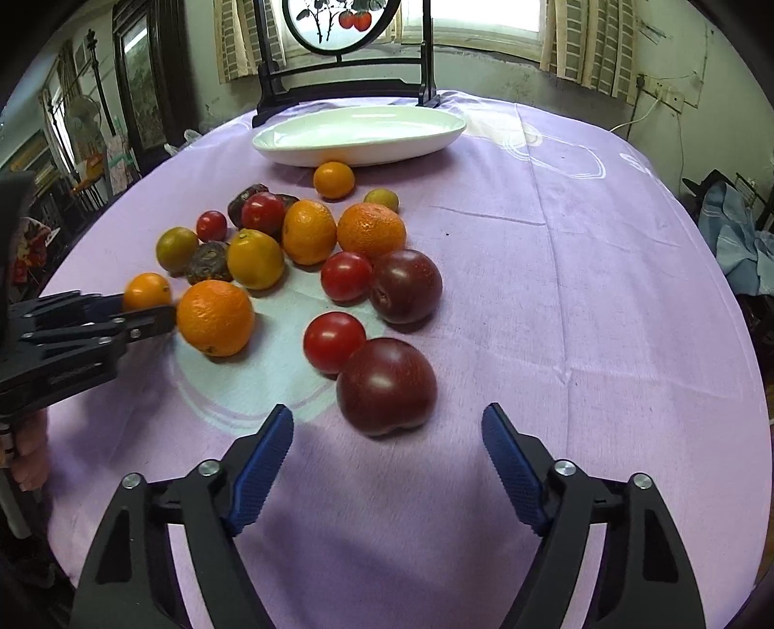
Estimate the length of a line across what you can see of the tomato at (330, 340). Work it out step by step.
Real size: about 2.9 cm
Edges: (311, 364), (351, 316)
Size in the image = sqrt((351 - 311)^2 + (364 - 316)^2) = 62 px
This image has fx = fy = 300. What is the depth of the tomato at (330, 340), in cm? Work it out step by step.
Depth = focal length * real size / size in the image = 300 * 2.9 / 62 = 14.0 cm
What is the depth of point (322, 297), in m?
0.18
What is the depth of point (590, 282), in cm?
17.5
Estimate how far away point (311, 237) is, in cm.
17.3
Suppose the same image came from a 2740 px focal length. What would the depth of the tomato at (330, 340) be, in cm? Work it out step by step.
Depth = focal length * real size / size in the image = 2740 * 2.9 / 62 = 128.2 cm
